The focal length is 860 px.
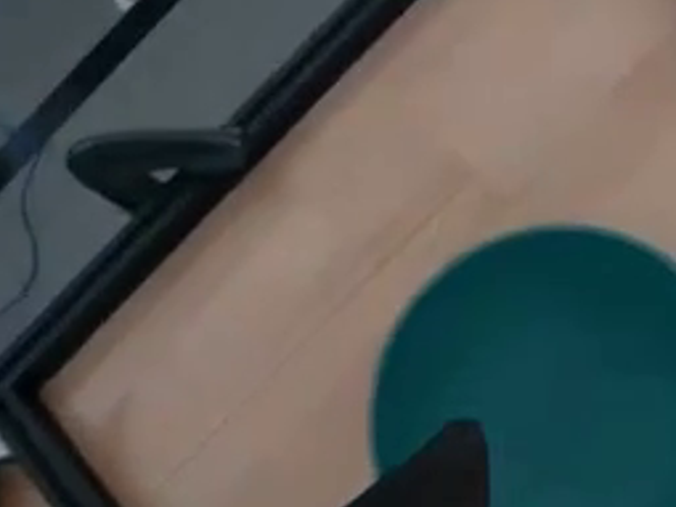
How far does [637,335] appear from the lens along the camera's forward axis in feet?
1.140

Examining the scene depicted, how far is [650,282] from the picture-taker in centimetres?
32.6

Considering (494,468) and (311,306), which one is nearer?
(494,468)

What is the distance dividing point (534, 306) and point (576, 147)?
104mm

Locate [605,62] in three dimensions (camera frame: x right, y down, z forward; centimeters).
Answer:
(13.8, -10.0, 43.5)

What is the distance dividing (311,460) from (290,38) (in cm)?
118.0

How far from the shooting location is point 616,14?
442mm

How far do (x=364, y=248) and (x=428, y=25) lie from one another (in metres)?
0.134

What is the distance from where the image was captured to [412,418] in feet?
1.164

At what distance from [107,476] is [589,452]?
25.8cm

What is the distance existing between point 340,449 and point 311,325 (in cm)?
6.8

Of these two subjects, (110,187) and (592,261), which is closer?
(592,261)

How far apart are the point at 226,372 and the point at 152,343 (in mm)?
50

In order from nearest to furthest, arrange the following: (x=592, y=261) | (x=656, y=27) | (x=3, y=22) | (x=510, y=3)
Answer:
(x=592, y=261) < (x=656, y=27) < (x=510, y=3) < (x=3, y=22)

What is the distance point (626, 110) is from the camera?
0.421m

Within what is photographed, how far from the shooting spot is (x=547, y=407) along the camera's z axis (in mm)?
371

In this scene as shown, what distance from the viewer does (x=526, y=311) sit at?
369 millimetres

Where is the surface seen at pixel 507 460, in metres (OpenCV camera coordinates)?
(0.074, 0.091, 0.370)

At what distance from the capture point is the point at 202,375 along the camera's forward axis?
1.557 feet

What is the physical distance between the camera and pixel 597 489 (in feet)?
1.147

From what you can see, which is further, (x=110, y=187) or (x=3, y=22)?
(x=3, y=22)

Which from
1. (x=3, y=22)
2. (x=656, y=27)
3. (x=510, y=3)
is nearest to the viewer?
(x=656, y=27)

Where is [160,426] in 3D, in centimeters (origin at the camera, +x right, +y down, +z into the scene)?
(-9.0, 9.1, 47.5)
